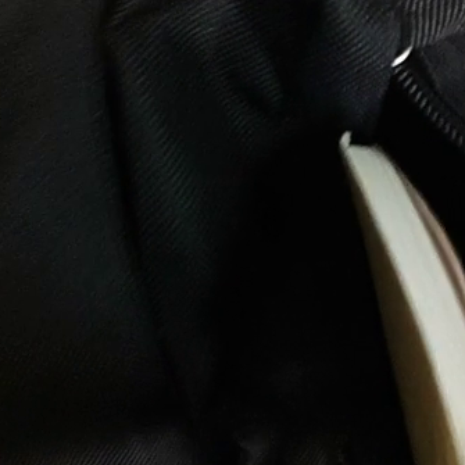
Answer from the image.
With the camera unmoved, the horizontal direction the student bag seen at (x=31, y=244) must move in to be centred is right.
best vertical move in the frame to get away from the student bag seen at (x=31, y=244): down
